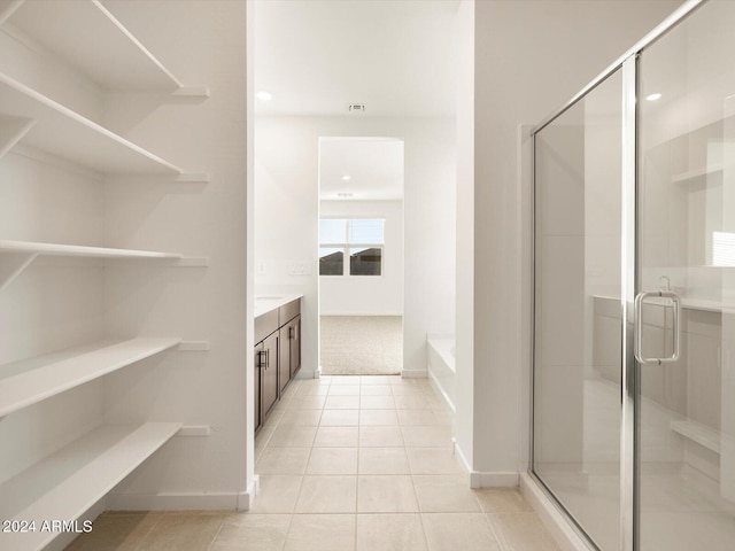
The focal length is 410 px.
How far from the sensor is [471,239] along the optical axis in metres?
2.13

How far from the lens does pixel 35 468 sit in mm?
1456

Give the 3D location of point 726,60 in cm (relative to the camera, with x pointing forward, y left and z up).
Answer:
(118, -105, 63)

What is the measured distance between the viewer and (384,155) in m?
5.66

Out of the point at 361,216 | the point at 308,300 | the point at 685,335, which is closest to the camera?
the point at 685,335

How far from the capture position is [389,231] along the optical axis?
923cm

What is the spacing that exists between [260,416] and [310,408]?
0.71 meters

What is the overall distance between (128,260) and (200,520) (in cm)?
122

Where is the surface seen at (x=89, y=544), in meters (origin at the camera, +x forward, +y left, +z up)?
(1.66, 1.14, -1.10)

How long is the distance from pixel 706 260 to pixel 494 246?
98 centimetres

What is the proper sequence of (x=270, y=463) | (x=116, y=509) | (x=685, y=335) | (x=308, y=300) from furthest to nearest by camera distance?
(x=308, y=300), (x=270, y=463), (x=116, y=509), (x=685, y=335)

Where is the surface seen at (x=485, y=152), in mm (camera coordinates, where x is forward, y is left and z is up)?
(2084, -604, 634)

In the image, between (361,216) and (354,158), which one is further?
(361,216)

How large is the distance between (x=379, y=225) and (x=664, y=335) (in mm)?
8180

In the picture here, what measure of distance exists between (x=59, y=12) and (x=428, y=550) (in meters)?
2.33

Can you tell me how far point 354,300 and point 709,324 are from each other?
8181 millimetres

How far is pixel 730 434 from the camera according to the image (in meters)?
1.19

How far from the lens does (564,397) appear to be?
5.84 ft

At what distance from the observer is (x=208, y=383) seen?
190 centimetres

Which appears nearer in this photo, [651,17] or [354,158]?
[651,17]

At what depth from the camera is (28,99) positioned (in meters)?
1.02

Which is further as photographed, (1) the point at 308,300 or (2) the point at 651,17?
(1) the point at 308,300

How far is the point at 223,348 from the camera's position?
1.91 meters
